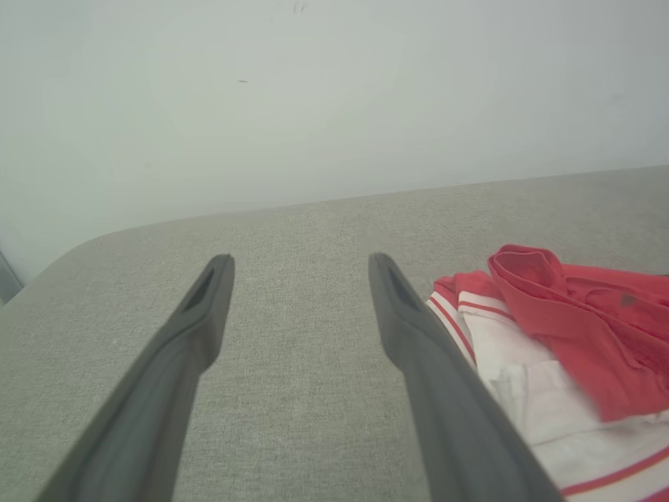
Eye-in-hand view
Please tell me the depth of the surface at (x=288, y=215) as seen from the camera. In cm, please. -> Roughly 45.8 cm.
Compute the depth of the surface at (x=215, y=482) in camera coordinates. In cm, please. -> It's 18.6 cm away.
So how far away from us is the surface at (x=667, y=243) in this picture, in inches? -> Roughly 12.5 in from the viewpoint.
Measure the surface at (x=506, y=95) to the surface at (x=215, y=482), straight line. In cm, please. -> ~67.6 cm
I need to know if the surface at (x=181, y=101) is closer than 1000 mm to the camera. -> yes
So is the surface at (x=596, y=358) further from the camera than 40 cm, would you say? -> no
